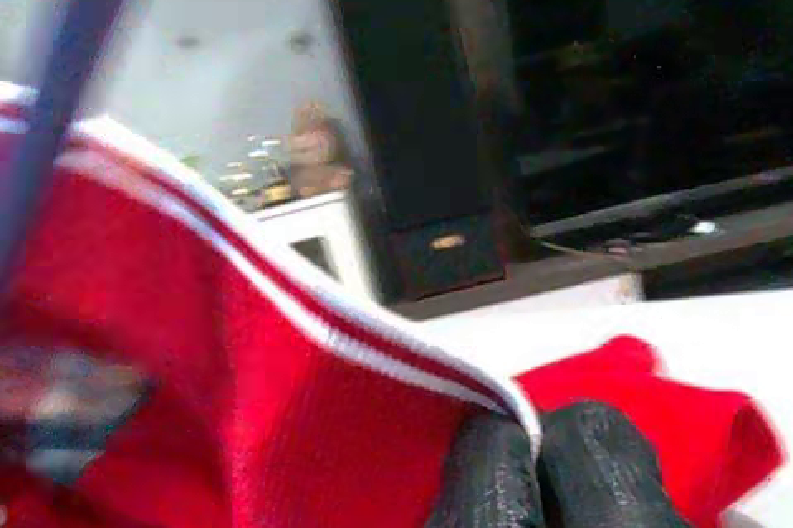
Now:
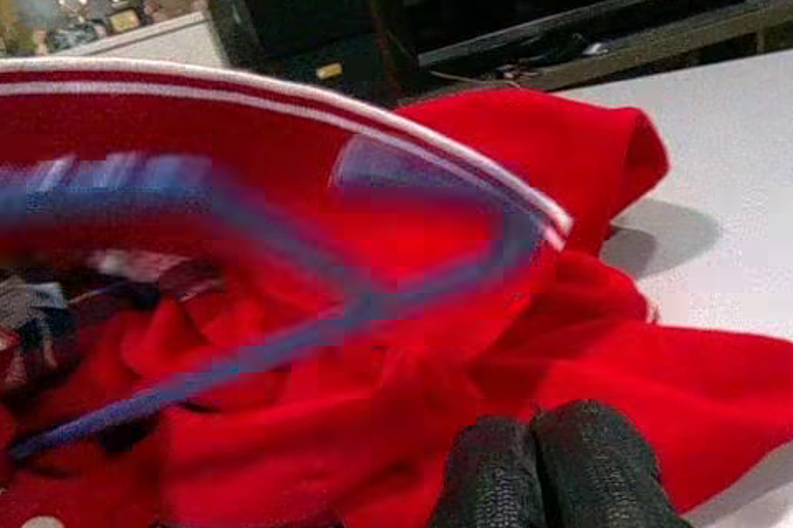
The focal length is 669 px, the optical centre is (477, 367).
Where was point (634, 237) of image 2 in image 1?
[740, 522]
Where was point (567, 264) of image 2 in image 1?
out of view
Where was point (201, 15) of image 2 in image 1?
[342, 193]
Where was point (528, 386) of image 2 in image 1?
out of view
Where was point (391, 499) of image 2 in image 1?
out of view
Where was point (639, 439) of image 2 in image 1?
on the gripper
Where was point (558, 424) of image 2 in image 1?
on the gripper
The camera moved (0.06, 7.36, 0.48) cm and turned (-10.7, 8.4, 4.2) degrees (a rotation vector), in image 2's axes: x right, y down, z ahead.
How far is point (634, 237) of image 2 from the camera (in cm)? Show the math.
Match in image 1: (740, 522)
Lens distortion: small
Without the rotation = (740, 522) rotated by (10.7, -8.4, -4.2) degrees = (633, 376)
Parallax in y = 376 − 237 = 139 px
Pixels from centre = 376 − 367 = 9 px
Depth = (focal length × move down − pixels from centre × move ahead) / parallax = (669 × 7.36 − 9 × 0.48) / 139 = (4923.84 − 4.32) / 139 = 4919.52 / 139 = 35.4 cm
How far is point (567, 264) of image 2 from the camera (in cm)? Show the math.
Match in image 1: out of view, so can't triangulate
Estimated depth ≈ 25.8 cm
